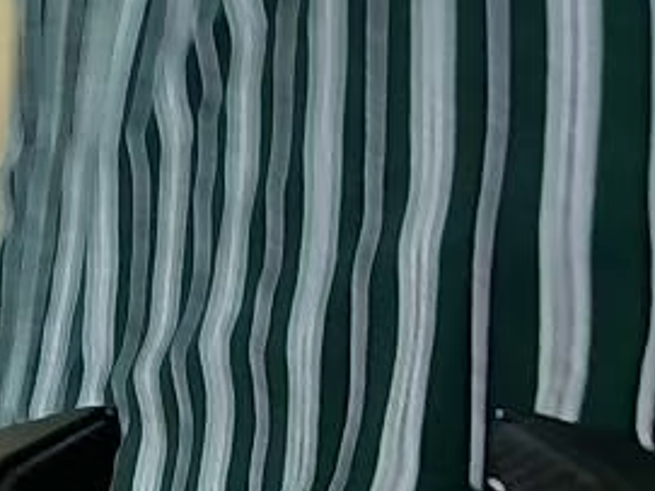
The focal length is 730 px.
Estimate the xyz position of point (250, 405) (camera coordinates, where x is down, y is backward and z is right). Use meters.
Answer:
(0.045, -0.203, -0.022)

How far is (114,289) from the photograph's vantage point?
26.6 cm

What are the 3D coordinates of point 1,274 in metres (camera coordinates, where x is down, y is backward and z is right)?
(0.013, -0.327, -0.150)

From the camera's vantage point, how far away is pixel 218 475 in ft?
0.67

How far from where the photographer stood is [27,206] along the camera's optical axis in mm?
327

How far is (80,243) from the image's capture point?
0.29 meters

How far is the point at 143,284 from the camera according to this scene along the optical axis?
254 millimetres

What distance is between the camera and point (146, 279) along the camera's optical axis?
0.25 metres

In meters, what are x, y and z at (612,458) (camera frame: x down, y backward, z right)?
(0.022, -0.074, 0.029)

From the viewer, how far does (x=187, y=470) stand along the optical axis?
8.37 inches

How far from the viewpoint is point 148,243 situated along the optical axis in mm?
259

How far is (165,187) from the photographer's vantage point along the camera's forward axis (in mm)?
260
